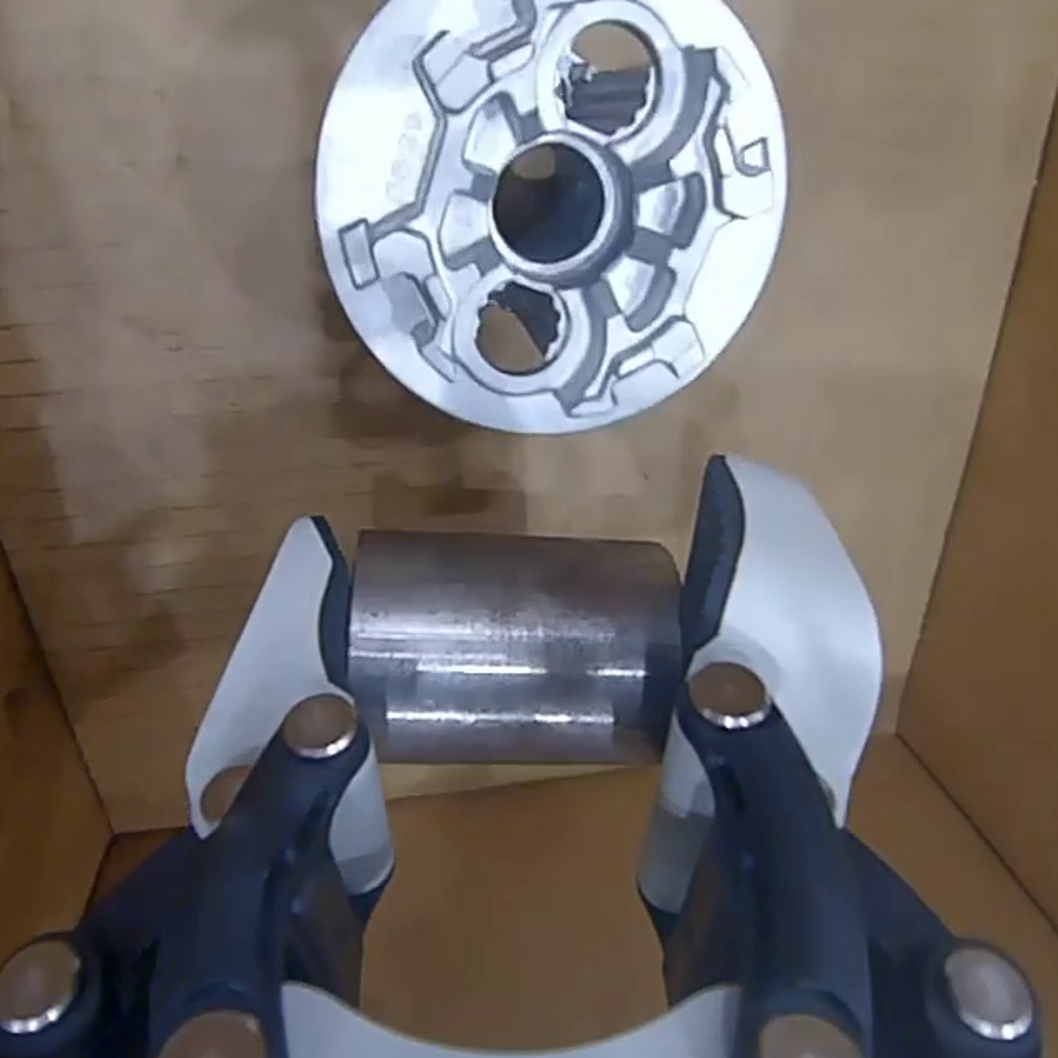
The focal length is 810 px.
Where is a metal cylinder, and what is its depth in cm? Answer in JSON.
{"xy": [485, 648], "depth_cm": 10.7}
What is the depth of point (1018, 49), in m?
0.15
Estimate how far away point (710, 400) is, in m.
0.18
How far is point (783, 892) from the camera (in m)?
0.07
